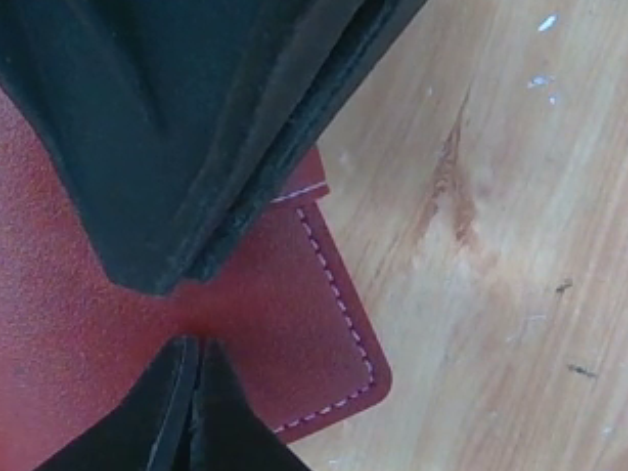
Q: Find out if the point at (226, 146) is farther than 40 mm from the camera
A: yes
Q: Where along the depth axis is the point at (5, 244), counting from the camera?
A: 140 mm
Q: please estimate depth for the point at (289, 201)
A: 147 mm
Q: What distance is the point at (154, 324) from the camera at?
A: 146 mm
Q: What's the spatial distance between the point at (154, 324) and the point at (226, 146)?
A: 58 mm
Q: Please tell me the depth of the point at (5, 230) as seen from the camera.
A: 140 mm
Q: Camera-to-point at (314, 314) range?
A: 150 mm
